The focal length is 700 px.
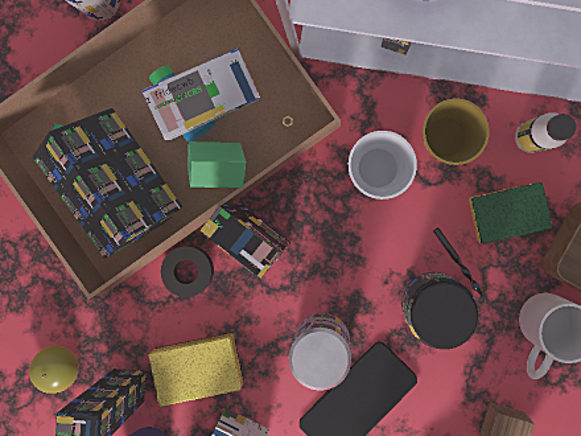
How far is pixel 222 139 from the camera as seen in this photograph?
0.93 m

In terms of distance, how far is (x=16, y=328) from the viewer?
0.96 m

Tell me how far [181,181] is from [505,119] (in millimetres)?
439

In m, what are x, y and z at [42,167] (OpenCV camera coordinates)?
(-0.303, -0.063, 0.874)

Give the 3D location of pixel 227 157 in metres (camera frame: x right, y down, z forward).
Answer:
(-0.075, -0.073, 0.846)

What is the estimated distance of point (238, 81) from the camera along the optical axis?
0.82 meters

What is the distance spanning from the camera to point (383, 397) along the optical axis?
3.031 ft

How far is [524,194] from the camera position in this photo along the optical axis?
88.3 cm

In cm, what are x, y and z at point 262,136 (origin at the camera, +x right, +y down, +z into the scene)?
(-3.8, -10.8, 92.9)

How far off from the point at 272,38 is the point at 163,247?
1.014ft

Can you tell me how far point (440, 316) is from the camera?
32.53 inches

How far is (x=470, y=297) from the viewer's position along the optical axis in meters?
0.82

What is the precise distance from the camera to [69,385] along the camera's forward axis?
92.6 cm

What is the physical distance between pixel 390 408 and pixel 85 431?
384 millimetres

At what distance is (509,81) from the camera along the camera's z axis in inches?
35.39
